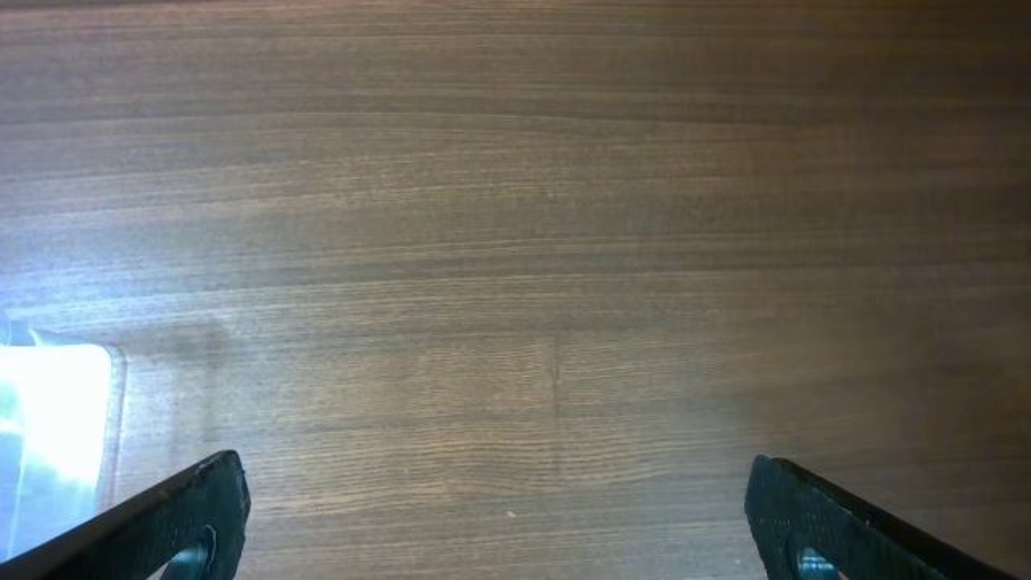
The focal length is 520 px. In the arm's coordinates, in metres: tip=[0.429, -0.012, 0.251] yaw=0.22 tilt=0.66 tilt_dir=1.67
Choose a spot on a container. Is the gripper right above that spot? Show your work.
Container: at (57, 435)
Going straight down, the gripper lands at: (475, 425)
Offset right in the image ≈ -0.269 m
Offset up in the image ≈ -0.008 m
Image right, in the arm's axes = (cos(yaw), sin(yaw)) = (cos(0.22), sin(0.22)) = (0.976, 0.218)
Image up, in the arm's axes = (-sin(yaw), cos(yaw)) = (-0.218, 0.976)
Move = offset right × image right + offset up × image up = -0.269 × (0.976, 0.218) + (-0.008) × (-0.218, 0.976) = (-0.261, -0.066) m
Goal = tip + move = (0.429, -0.012) + (-0.261, -0.066) = (0.168, -0.078) m
Length of the move = √((-0.261)² + (-0.066)²) = 0.269 m
Lined up (within 0.02 m)? 0.269 ≥ 0.02, so no
